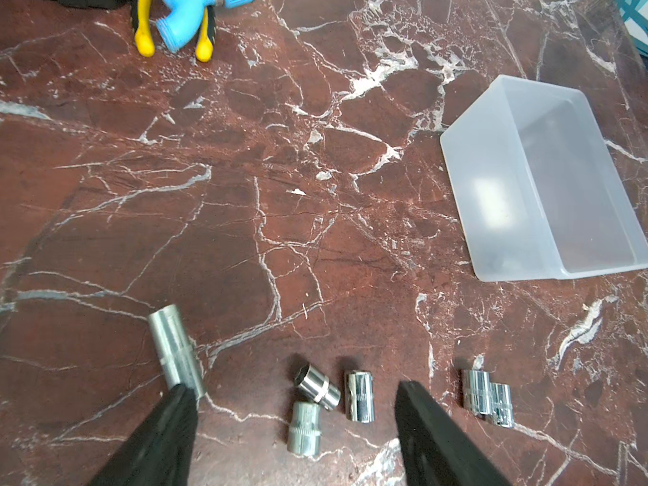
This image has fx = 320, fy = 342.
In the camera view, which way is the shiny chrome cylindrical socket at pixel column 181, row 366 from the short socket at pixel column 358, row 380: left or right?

left

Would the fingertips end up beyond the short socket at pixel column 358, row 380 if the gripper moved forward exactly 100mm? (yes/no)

yes

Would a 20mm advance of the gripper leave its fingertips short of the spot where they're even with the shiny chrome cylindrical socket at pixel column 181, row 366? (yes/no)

yes

